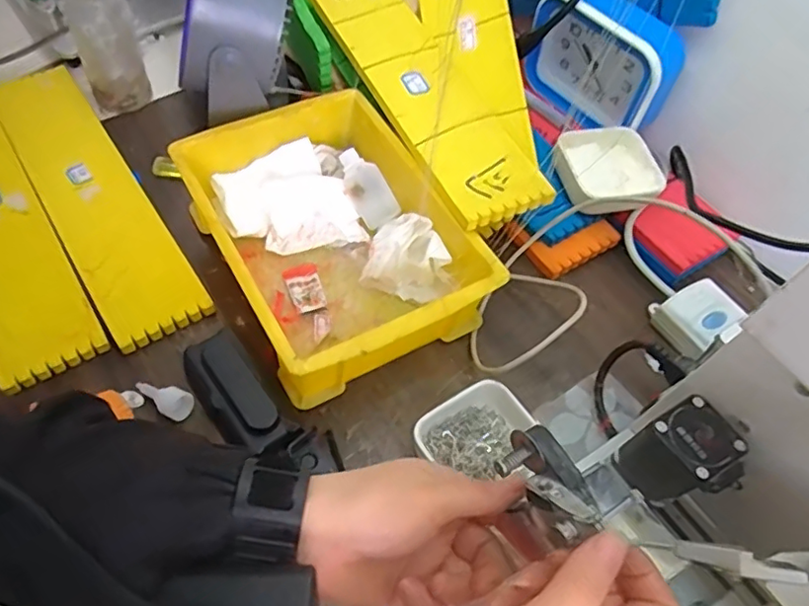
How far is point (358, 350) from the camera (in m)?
0.45
